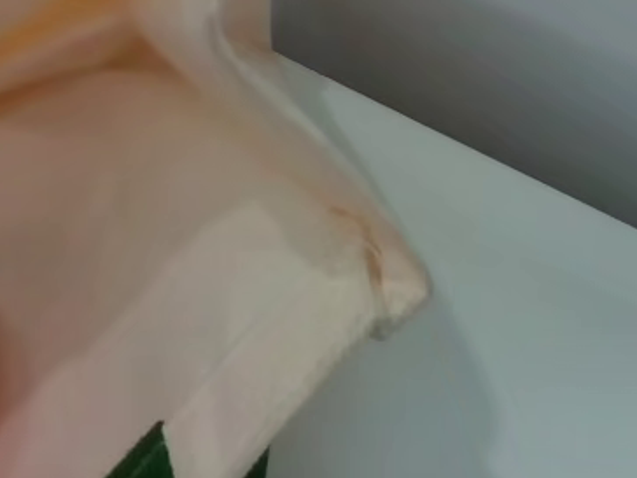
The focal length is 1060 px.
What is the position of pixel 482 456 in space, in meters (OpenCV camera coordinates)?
(0.044, 0.059, 0.283)

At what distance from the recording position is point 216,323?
0.823ft

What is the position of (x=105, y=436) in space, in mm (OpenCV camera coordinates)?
(-55, 52, 275)

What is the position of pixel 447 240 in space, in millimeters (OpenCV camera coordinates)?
(40, 1, 332)

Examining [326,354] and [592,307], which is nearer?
[326,354]

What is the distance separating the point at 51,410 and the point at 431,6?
0.19m

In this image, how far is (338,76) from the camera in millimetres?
435

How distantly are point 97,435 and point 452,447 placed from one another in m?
0.10

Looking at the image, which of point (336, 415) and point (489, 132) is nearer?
point (336, 415)

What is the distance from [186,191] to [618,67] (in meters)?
0.14

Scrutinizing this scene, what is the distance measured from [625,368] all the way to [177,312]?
0.13 metres

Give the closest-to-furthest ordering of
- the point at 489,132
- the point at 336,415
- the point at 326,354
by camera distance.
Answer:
the point at 326,354 < the point at 336,415 < the point at 489,132

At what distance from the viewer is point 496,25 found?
1.185 feet

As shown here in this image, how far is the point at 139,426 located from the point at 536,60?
0.608ft

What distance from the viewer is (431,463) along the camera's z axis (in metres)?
0.28

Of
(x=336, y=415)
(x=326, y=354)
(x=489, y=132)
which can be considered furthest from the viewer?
(x=489, y=132)

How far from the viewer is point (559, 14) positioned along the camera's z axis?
1.115 feet

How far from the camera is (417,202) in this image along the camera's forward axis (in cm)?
34.3

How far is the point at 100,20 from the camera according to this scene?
0.33 m

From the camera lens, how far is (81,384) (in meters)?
0.29

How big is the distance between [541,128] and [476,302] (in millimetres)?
90

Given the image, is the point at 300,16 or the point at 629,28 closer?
the point at 629,28

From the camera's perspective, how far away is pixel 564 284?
31.6 centimetres
